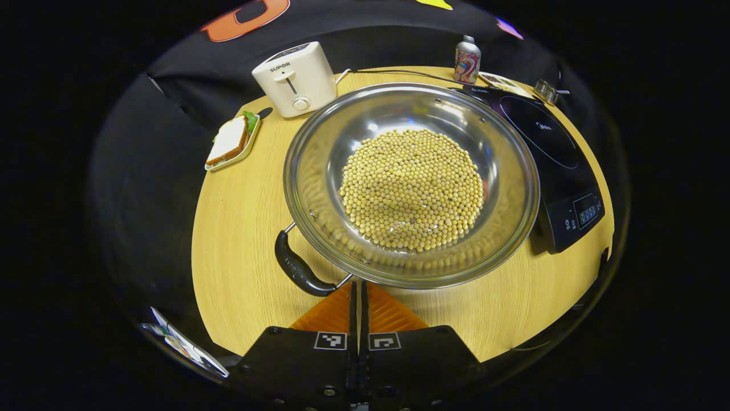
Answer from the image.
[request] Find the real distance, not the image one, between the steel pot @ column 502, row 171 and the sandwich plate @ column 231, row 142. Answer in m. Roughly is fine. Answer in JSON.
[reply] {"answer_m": 0.44}
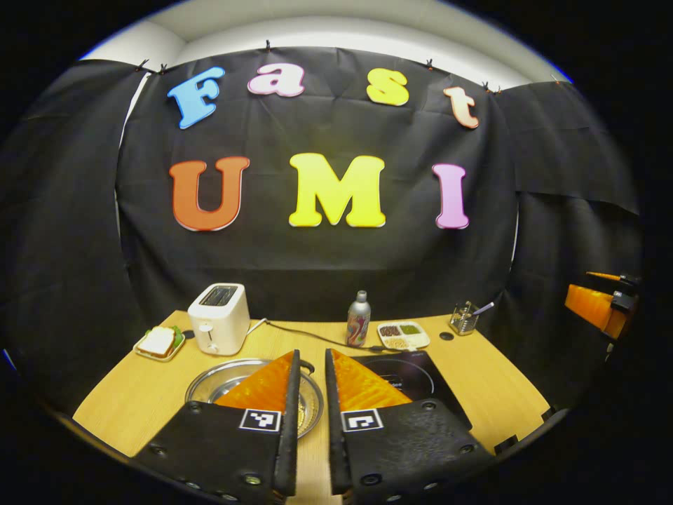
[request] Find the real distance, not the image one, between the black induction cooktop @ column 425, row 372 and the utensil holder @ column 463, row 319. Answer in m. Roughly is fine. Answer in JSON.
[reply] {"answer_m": 0.30}
